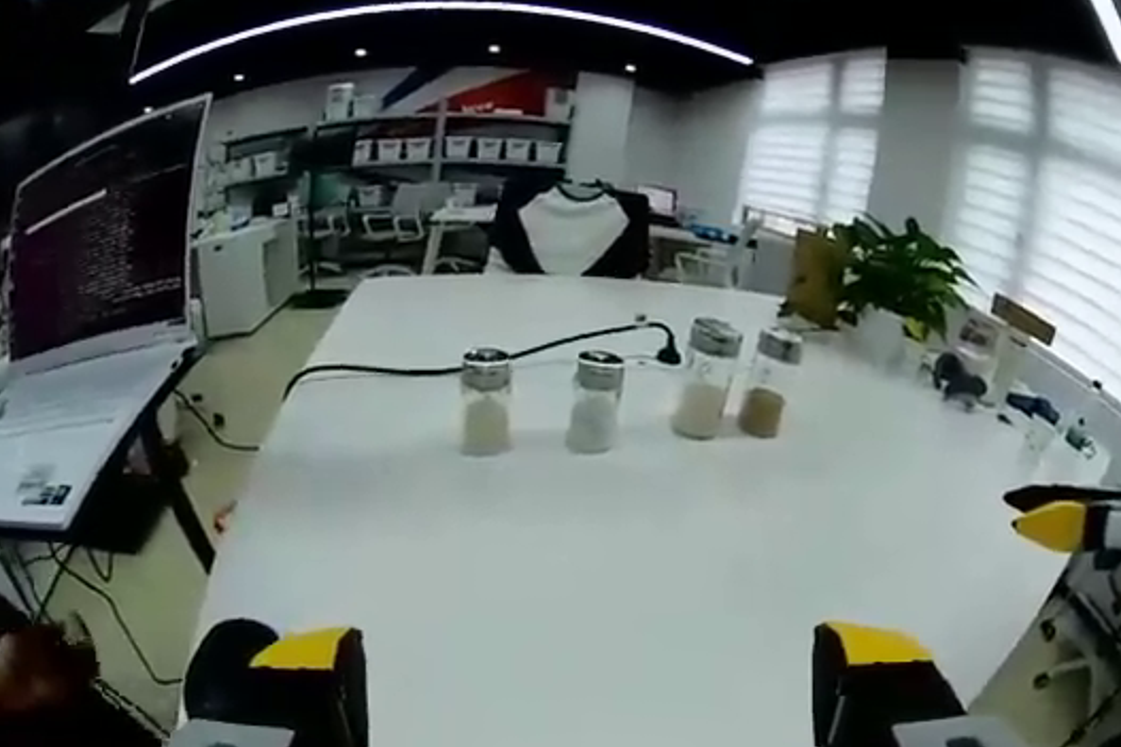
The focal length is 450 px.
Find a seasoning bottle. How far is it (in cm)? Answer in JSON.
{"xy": [713, 345], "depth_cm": 43.7}
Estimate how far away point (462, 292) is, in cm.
91.4
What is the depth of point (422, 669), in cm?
22.1
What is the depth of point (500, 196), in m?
1.189
